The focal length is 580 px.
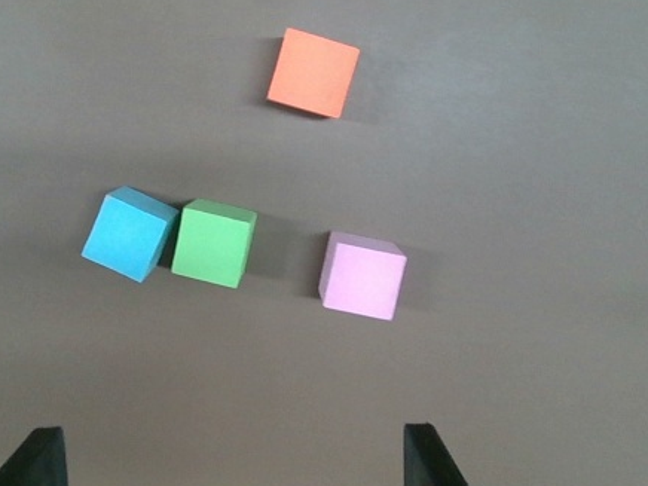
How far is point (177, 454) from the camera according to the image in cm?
59.9

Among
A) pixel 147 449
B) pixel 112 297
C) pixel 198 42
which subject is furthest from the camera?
pixel 147 449

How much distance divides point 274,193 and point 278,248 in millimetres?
54

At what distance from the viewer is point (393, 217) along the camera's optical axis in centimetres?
56.0

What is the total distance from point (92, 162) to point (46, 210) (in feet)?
0.220

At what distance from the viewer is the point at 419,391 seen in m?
0.599

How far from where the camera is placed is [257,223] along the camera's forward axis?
1.816ft

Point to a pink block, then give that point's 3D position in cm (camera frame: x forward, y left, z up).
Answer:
(363, 278), at (51.0, -3.3, -3.1)

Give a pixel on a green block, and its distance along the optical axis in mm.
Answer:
(214, 244), 493 mm

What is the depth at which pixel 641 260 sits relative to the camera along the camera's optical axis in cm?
58.1

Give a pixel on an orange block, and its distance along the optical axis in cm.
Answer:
(314, 73), 47.1 cm

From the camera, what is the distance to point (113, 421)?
0.588 metres

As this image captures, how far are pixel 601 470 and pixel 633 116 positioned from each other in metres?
0.361

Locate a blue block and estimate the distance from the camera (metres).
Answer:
(128, 234), 0.487 metres

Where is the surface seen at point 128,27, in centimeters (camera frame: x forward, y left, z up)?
(50.8, 17.9, 19.8)

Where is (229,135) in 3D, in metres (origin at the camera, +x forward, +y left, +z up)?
(0.534, 0.089, 0.101)

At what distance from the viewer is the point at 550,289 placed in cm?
58.3

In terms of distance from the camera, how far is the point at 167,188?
54.1 cm

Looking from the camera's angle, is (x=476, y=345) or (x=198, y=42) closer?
(x=198, y=42)

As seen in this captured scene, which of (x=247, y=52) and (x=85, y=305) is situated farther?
(x=85, y=305)
